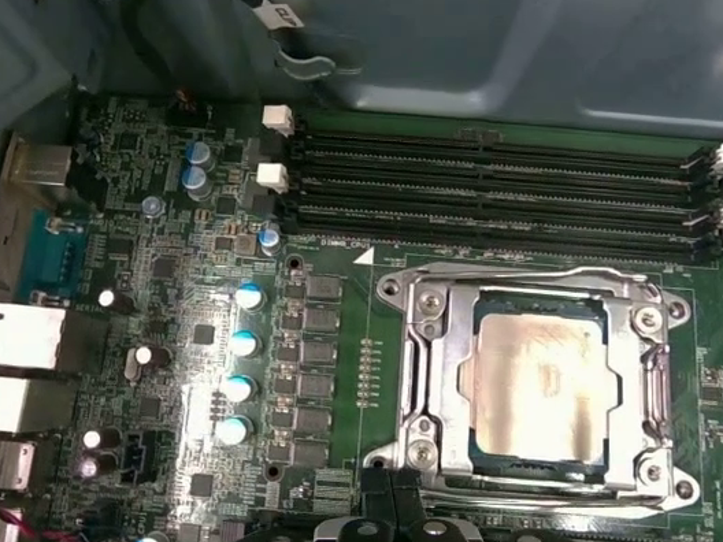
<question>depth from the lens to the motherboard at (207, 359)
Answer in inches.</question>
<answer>About 6.8in</answer>
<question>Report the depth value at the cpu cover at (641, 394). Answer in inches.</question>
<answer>About 6.5in</answer>
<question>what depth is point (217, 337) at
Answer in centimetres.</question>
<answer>About 17.3cm</answer>
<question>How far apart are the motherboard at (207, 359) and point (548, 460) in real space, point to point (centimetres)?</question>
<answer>About 10.9cm</answer>
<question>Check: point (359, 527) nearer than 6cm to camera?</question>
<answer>No</answer>
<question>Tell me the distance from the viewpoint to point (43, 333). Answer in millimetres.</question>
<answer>About 144mm</answer>
